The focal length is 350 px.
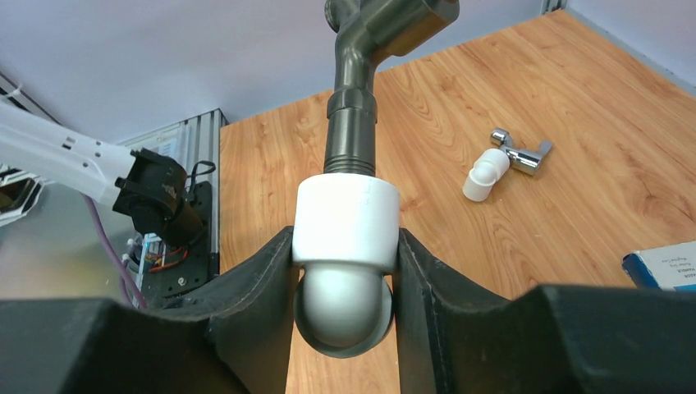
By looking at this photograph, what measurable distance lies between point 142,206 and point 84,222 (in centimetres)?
29.4

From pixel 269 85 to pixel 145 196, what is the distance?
0.392 m

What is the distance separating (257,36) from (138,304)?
1.612 feet

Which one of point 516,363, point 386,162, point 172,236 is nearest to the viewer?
point 516,363

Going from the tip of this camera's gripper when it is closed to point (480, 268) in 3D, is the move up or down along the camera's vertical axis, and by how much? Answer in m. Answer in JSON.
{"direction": "down", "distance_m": 0.069}

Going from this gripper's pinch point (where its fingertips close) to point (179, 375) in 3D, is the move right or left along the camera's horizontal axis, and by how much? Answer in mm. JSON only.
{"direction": "left", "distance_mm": 19}

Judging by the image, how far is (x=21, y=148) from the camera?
0.367 meters

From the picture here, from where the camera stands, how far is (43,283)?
558 millimetres

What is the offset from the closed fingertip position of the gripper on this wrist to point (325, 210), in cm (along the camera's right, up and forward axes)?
(0.0, 1.3, -3.6)

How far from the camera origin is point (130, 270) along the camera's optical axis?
0.530 meters

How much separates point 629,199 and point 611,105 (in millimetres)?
170

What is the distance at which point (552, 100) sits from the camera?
54.1cm

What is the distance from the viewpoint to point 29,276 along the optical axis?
0.575 metres

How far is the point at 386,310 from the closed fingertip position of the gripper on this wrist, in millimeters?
44

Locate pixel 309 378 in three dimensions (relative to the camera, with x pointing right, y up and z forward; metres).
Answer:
(-0.039, -0.201, 0.384)

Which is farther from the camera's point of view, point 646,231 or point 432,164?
point 432,164

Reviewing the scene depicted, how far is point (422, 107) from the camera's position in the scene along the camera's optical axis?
1.970 feet

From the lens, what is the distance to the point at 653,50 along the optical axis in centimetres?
54.7

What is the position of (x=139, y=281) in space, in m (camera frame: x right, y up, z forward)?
(-0.302, -0.128, 0.513)

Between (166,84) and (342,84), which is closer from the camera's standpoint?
(342,84)

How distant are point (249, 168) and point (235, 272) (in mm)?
536

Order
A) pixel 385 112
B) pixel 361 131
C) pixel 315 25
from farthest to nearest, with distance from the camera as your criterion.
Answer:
pixel 315 25, pixel 385 112, pixel 361 131

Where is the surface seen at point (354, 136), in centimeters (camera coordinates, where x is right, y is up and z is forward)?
(0.4, 2.1, 12.9)

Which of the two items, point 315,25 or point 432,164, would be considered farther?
point 315,25

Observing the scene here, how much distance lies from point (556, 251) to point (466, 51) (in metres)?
0.428

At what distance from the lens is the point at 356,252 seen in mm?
108

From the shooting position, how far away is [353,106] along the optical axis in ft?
0.437
